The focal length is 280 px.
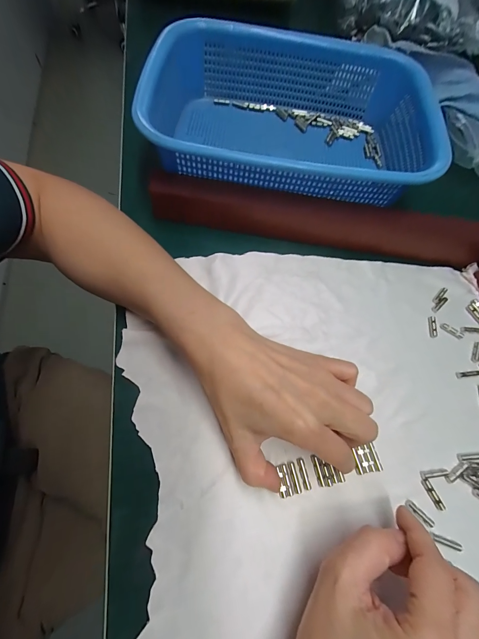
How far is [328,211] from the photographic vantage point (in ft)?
0.863

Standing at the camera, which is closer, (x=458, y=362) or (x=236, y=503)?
(x=236, y=503)

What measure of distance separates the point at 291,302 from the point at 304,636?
0.707ft

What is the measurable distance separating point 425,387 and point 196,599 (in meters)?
0.229

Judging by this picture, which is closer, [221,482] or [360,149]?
[221,482]

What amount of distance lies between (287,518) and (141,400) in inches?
5.33

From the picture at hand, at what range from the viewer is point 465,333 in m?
0.258

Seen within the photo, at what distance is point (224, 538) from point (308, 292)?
0.671ft

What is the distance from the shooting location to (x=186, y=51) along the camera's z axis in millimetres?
301

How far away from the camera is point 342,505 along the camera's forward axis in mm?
199

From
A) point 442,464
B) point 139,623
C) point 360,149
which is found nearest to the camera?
point 139,623

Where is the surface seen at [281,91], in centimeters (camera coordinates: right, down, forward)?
(5.4, -28.7, 34.3)

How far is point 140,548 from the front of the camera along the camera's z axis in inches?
7.13

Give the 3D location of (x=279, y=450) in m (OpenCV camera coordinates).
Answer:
(0.031, 0.100, 0.211)

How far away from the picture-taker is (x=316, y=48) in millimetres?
306

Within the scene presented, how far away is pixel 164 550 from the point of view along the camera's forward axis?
18.1cm

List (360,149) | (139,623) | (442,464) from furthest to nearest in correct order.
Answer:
(360,149) > (442,464) > (139,623)

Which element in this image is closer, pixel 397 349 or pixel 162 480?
pixel 162 480

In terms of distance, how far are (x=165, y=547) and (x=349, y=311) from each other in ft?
0.761

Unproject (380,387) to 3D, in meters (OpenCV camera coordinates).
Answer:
(0.120, 0.057, 0.233)

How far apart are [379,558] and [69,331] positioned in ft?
1.765

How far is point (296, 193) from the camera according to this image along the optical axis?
0.266m

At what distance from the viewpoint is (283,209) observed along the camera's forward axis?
25.8 cm
